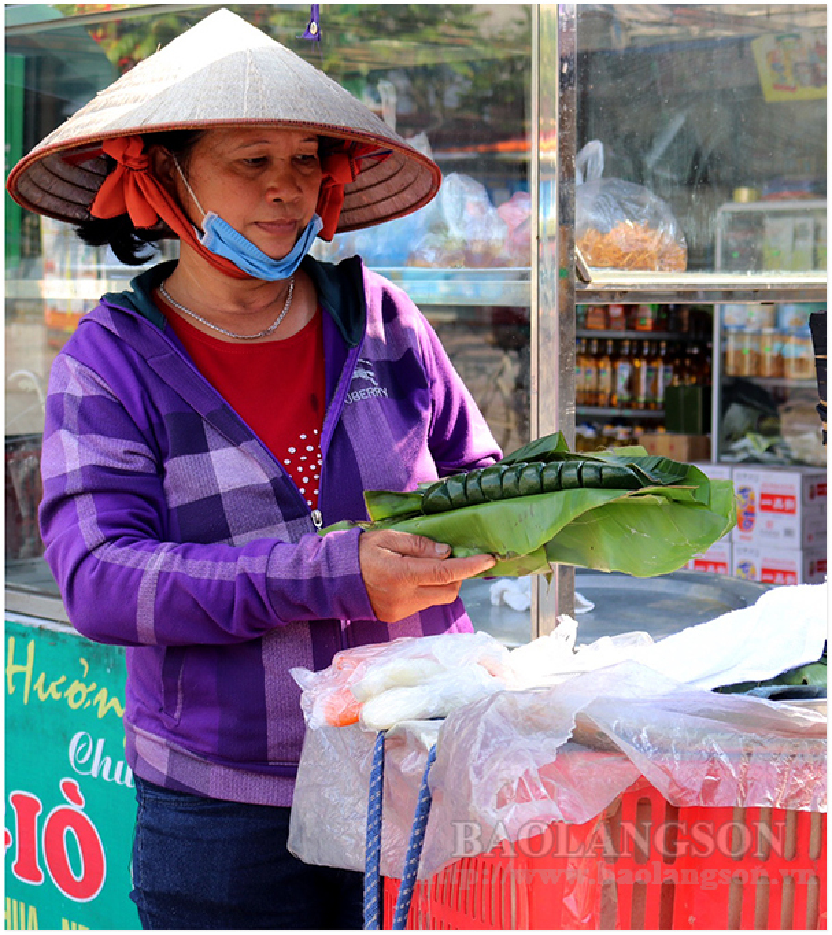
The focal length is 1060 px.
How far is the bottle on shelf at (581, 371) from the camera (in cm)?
547.1
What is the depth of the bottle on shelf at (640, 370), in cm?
529.3
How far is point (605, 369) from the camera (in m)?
5.391
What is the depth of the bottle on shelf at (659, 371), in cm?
528.9
